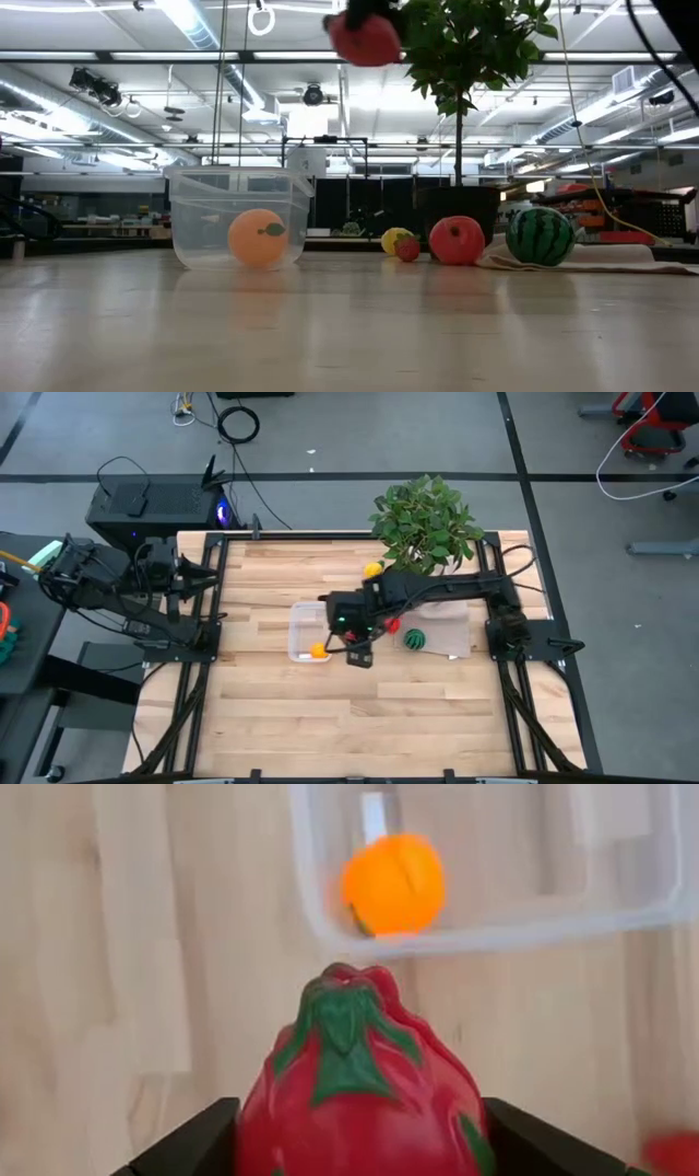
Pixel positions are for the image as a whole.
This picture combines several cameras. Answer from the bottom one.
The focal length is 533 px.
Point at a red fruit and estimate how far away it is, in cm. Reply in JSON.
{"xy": [361, 1163], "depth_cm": 7.6}
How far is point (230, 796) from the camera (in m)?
0.317
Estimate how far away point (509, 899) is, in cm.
29.9
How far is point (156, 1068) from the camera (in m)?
0.328
